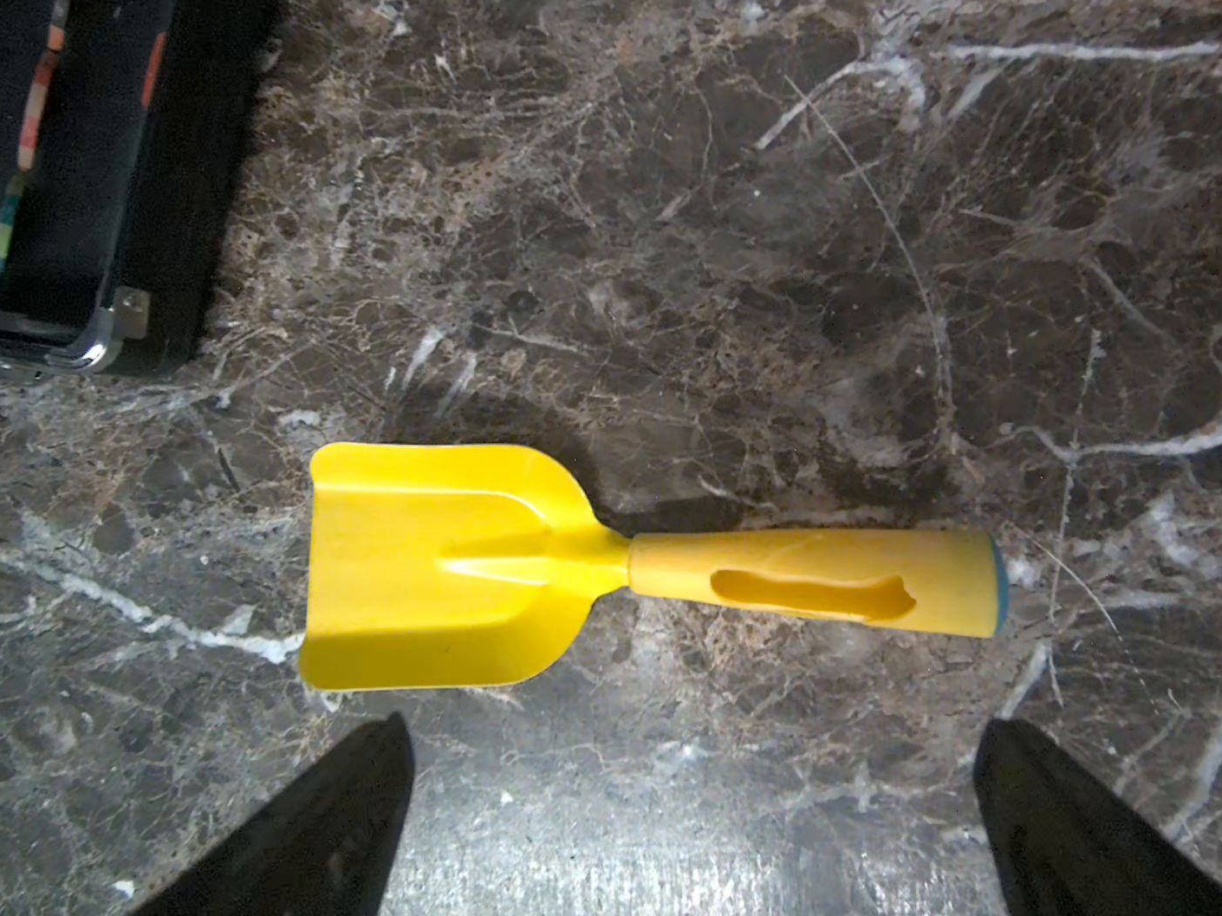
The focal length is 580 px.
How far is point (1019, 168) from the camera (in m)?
0.188
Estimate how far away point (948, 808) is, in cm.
17.3
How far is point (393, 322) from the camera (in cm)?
20.8
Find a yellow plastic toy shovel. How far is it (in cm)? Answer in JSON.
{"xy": [466, 556], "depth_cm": 18.7}
